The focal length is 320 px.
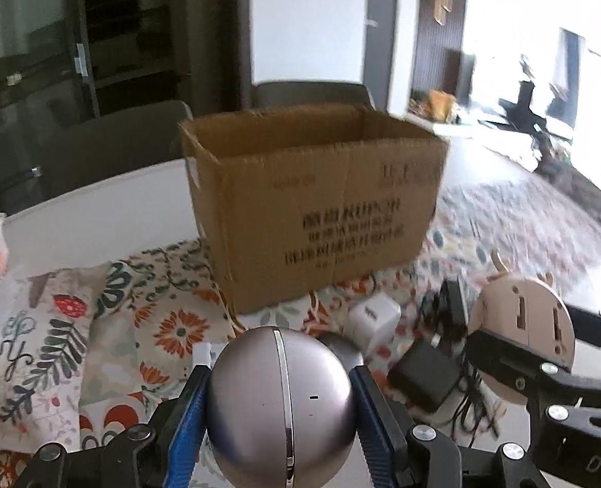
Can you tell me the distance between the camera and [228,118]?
313mm

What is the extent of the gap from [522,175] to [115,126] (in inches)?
39.64

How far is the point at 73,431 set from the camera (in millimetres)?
156

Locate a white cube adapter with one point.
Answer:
[372,324]

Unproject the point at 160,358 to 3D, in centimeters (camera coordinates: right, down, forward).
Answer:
(-12.5, 9.9, 24.8)

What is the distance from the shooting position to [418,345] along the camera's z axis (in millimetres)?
239

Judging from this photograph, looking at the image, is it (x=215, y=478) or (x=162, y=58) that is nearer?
(x=215, y=478)

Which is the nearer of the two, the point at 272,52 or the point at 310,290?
the point at 310,290

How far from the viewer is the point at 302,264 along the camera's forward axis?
0.280m

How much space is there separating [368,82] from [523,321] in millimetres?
3990

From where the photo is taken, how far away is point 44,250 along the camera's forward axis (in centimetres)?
36.9

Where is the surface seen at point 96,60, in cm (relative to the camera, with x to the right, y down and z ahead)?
(-202.4, -202.5, 238.7)

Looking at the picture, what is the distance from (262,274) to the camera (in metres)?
0.266

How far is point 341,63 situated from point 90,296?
5.258ft

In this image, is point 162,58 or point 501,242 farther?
point 162,58

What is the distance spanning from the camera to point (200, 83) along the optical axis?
142.6cm

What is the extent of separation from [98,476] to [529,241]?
23.28 inches

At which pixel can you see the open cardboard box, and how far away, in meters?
(315,200), 0.242 meters

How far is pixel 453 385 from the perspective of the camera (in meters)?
0.211
